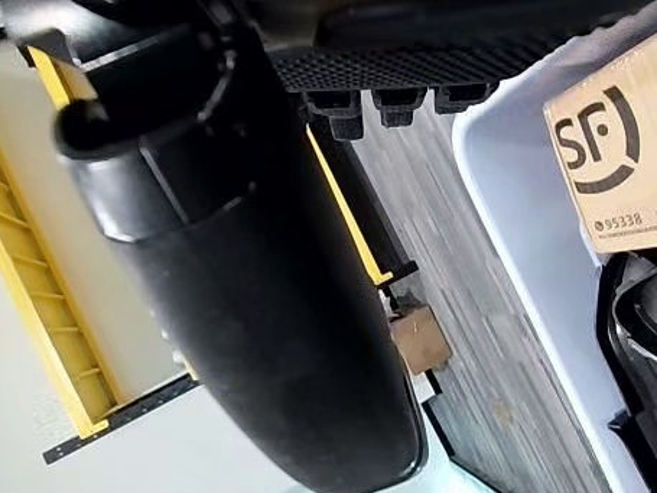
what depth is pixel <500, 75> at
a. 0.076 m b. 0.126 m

a

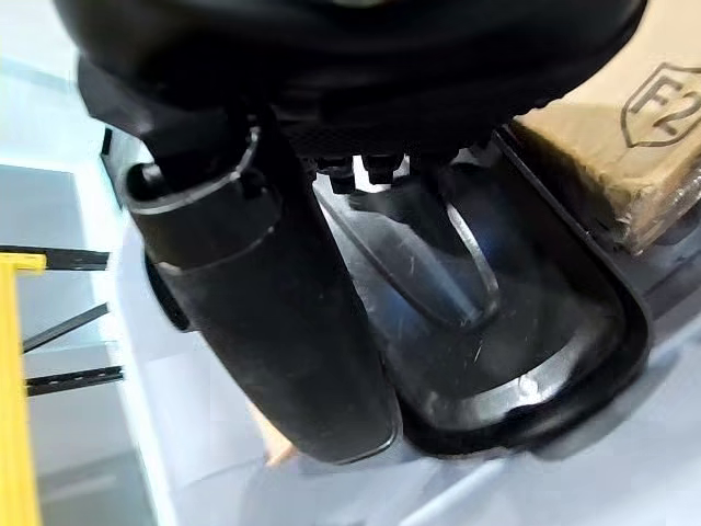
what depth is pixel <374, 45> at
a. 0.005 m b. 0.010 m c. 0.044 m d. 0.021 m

c

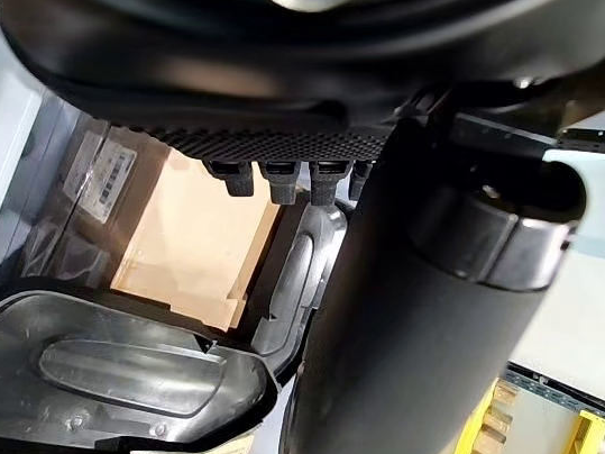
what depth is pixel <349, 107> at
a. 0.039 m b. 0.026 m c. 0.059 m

c

